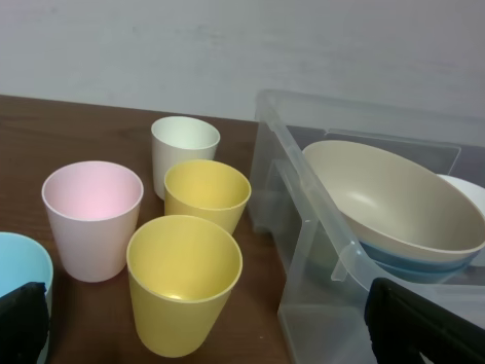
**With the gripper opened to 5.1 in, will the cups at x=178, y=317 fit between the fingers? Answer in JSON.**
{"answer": true}

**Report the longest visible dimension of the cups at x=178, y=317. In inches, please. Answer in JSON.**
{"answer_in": 3.9}

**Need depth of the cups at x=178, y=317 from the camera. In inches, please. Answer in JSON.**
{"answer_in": 8.0}

